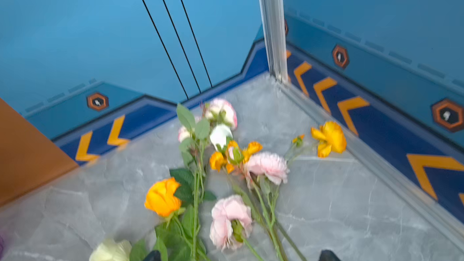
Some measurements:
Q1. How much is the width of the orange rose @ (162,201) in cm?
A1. 6.0 cm, roughly.

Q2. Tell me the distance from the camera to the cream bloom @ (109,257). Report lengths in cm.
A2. It's 33.0 cm away.

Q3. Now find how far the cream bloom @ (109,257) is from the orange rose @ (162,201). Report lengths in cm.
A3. 10.1 cm or so.

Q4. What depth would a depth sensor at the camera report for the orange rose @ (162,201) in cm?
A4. 38.0 cm from the camera.

